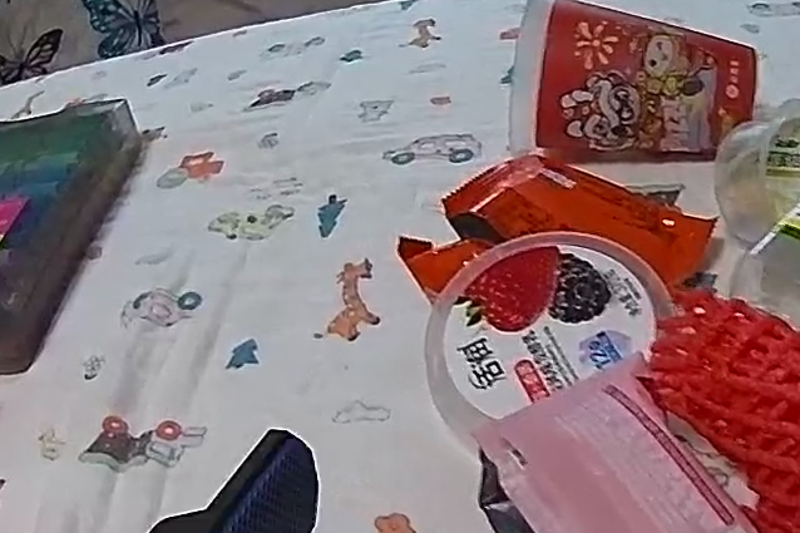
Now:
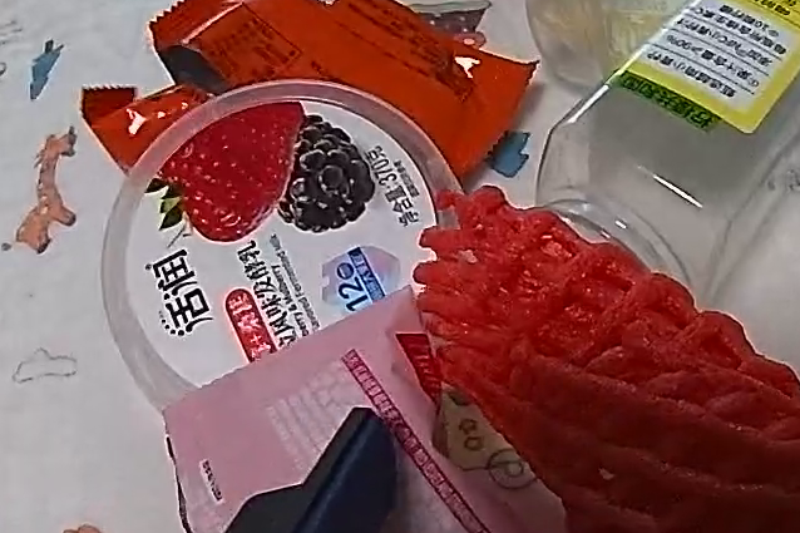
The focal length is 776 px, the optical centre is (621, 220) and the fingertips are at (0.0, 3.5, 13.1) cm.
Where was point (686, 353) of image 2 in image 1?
out of view
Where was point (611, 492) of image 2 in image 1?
[775, 449]
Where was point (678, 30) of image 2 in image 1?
out of view
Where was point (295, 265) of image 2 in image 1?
[561, 343]
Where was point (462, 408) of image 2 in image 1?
[680, 420]
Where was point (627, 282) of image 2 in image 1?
[783, 335]
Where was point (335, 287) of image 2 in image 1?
[588, 356]
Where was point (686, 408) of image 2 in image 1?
out of view
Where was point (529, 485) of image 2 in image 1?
[721, 469]
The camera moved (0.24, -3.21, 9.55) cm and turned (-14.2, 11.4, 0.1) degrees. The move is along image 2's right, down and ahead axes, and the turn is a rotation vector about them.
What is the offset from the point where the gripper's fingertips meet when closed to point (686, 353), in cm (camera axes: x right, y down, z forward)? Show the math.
In image 1: out of view, so can't triangulate
Depth by eye ≈ 12.1 cm
Right of the camera = (x - centre x) * depth / focal length = (686 - 621) * 12.1 / 776 = 1.0 cm
Down from the camera = (y - centre y) * depth / focal length = (353 - 220) * 12.1 / 776 = 2.1 cm
From the fingertips = (right, down, depth) - fingertips = (1.0, 2.1, 12.1) - (0.0, 3.5, 13.1) = (1.0, -1.4, -1.0) cm
Would the fingertips close on that exact spot? maybe
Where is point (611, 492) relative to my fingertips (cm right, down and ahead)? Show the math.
In image 1: (775, 449)
Lens distortion: small
Without the rotation = (775, 449) rotated by (14.2, -11.4, -0.1) degrees = (615, 247)
Parallax in y = 247 - 492 = -245 px
Pixels from centre = 247 - 220 = 27 px
Depth = (focal length * move down - pixels from centre * move ahead) / parallax = (776 * (-3.21) - 27 * 9.55) / (-245) = (-2490.96 - 257.85) / (-245) = -2748.81 / (-245) = 11.2 cm
Right of the camera ≈ -0.1 cm
Down from the camera ≈ 4.1 cm
From the fingertips = (right, down, depth) - fingertips = (-0.1, 4.1, 11.2) - (0.0, 3.5, 13.1) = (-0.1, 0.6, -1.9) cm
Would the fingertips close on that exact spot? yes
